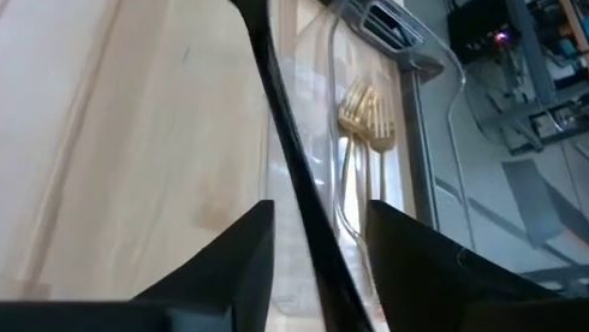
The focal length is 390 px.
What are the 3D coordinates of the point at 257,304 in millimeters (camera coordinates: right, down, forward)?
(-7, 27, 77)

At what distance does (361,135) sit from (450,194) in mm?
2148

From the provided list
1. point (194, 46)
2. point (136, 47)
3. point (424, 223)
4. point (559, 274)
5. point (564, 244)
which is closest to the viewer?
point (136, 47)

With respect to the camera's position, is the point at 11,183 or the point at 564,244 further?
the point at 564,244

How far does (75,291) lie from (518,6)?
3567 millimetres

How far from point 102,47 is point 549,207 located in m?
4.019

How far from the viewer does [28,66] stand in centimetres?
21.8

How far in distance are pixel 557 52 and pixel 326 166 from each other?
3473 mm

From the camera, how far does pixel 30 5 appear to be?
230 mm

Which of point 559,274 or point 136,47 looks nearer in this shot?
point 136,47

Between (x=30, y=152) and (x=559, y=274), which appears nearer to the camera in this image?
(x=30, y=152)

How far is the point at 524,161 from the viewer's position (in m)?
3.422

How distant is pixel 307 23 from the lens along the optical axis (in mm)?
421

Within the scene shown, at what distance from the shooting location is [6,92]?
207 mm

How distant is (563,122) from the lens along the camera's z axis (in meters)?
3.150

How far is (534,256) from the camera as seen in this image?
2.893m

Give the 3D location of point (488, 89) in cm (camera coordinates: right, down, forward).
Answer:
(166.7, -65.6, 331.5)

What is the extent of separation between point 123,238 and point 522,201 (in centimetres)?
344.3

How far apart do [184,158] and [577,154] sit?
224.18 inches

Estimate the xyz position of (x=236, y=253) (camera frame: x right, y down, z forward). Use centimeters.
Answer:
(-1.1, 1.6, 7.3)

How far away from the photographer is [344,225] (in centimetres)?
35.5

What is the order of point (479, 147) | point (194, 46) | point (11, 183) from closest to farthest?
point (11, 183)
point (194, 46)
point (479, 147)

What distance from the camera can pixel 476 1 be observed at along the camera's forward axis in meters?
3.070
